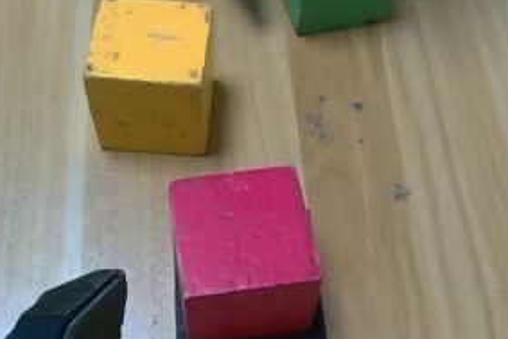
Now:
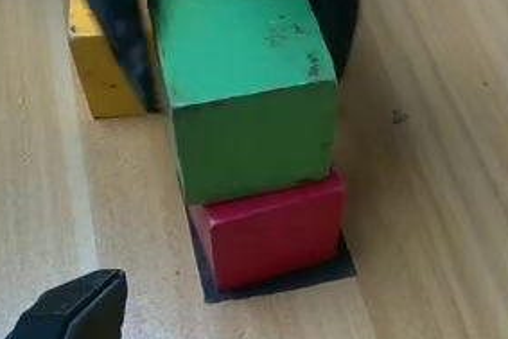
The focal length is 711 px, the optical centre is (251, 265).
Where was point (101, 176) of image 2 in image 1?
[98, 210]
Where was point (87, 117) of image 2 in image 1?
[94, 147]
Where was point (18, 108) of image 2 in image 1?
[30, 126]
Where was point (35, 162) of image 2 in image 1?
[37, 185]
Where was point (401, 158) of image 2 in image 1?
[394, 236]
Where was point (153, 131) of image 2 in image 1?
[156, 171]
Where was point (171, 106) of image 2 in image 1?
moved
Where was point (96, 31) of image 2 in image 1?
[111, 72]
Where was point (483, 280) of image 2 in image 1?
out of view
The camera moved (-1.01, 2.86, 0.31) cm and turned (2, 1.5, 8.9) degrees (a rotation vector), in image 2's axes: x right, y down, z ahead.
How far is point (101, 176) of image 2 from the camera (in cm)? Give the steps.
In image 1: (98, 210)
Lens distortion: small
With the camera's turn undone = (98, 210) rotated by (-2, -1.5, -8.9) degrees = (74, 260)
Shift in y = 260 − 176 = 84 px
Pixels from centre = 260 − 265 = -5 px
Depth = (focal length × move down − pixels from centre × move ahead) ÷ shift = (711 × 2.86 − (-5) × 0.31) ÷ 84 = (2033.46 − (-1.55)) ÷ 84 = 2035.01 ÷ 84 = 24.2 cm
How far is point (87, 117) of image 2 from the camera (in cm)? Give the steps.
In image 1: (94, 147)
Lens distortion: small
With the camera's turn undone = (94, 147) rotated by (-2, -1.5, -8.9) degrees = (61, 199)
Shift in y = 199 − 117 = 82 px
Pixels from centre = 199 − 265 = -66 px
Depth = (focal length × move down − pixels from centre × move ahead) ÷ shift = (711 × 2.86 − (-66) × 0.31) ÷ 82 = (2033.46 − (-20.46)) ÷ 82 = 2053.92 ÷ 82 = 25.0 cm
